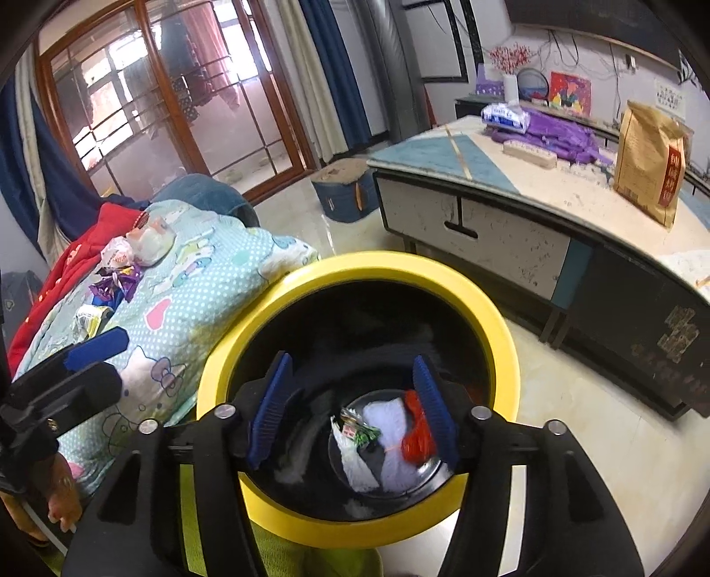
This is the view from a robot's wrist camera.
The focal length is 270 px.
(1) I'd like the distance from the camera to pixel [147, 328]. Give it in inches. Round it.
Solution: 8 inches.
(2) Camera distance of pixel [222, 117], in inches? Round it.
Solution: 60 inches.
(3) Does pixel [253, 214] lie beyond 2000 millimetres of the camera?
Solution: No.
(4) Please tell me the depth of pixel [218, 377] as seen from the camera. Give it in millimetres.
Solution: 225 millimetres.
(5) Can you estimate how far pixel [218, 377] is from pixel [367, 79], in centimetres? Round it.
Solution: 246 centimetres.
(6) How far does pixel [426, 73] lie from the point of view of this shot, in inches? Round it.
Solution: 66 inches.
